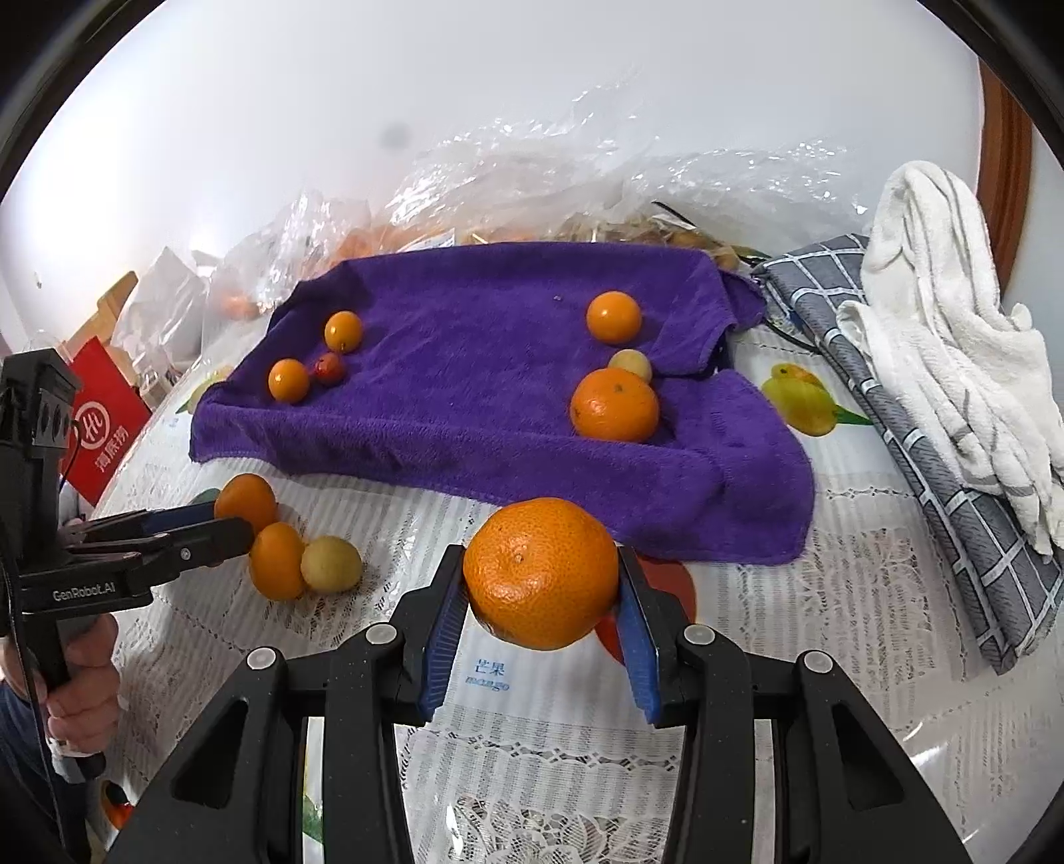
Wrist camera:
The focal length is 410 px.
Q: In the camera's image, would moving the big orange mandarin at (540, 562) straight to the left head it toward the small red fruit at (330, 370)?
A: yes
Q: If the camera were pointing due north, would the small pale yellow fruit at (330, 565) be east or west of the big orange mandarin at (540, 562)?
A: west
Q: If a loop walks image rows from top to bottom, which of the small red fruit at (330, 370) or the big orange mandarin at (540, 562) does it hit first?
A: the small red fruit
Q: To get the small pale yellow fruit at (330, 565) sharp after focusing on the small red fruit at (330, 370), would the focus have to move farther out?
A: no
Q: Suppose a radar at the camera lens pinged once. Would the echo off the small pale yellow fruit at (330, 565) arrive after the echo off the big orange mandarin at (540, 562)?
A: yes
